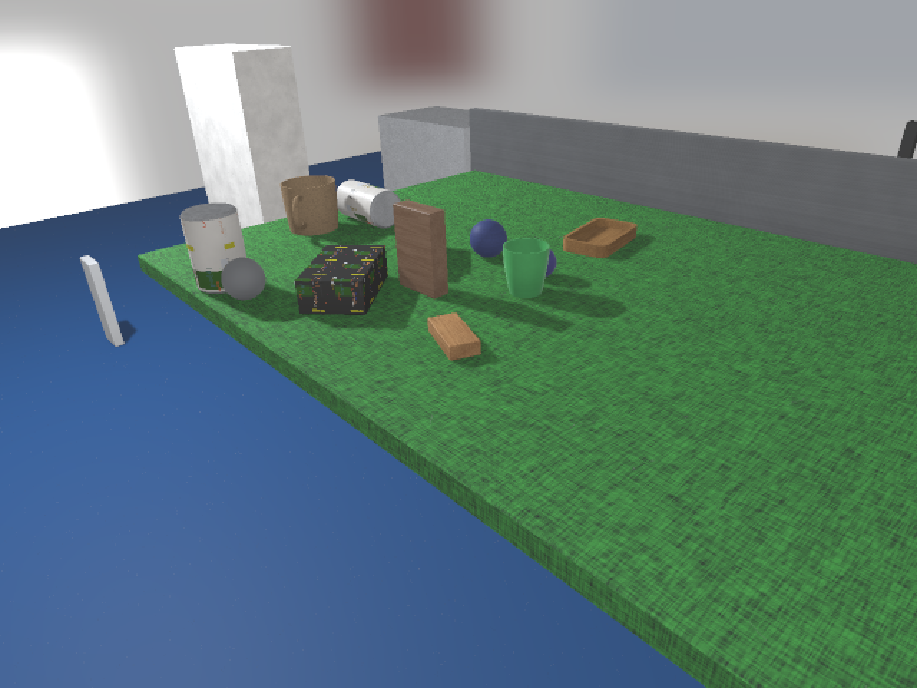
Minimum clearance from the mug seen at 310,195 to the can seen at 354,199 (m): 0.011 m
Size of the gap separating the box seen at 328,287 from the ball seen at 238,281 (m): 0.062 m
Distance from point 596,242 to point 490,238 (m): 0.179 m
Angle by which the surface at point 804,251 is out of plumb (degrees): 90°
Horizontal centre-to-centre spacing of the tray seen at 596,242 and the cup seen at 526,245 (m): 0.228 m
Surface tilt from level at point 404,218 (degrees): 90°
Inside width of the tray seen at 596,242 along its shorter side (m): 0.065 m
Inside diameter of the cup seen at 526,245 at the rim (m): 0.057 m
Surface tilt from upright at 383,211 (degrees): 0°
